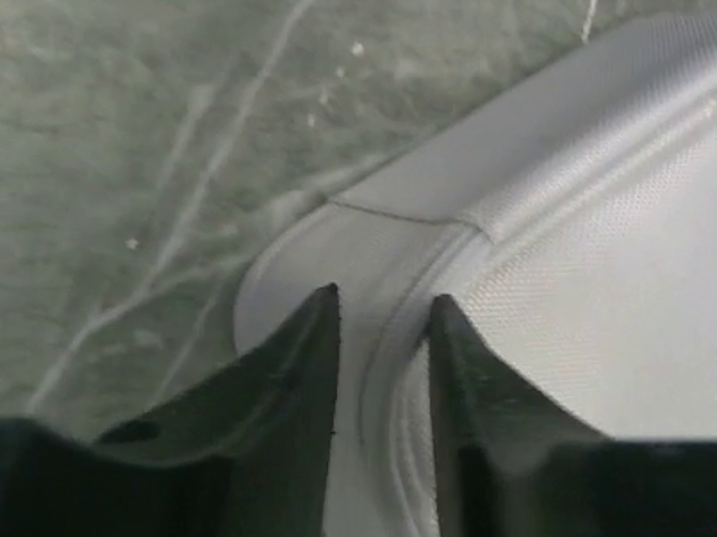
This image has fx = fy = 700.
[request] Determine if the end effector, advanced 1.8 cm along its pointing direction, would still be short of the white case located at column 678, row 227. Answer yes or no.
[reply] yes
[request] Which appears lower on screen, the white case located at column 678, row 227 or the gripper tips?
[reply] the gripper tips
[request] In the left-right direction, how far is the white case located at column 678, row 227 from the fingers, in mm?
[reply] 79 mm to the right
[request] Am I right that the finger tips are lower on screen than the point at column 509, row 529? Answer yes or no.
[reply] no
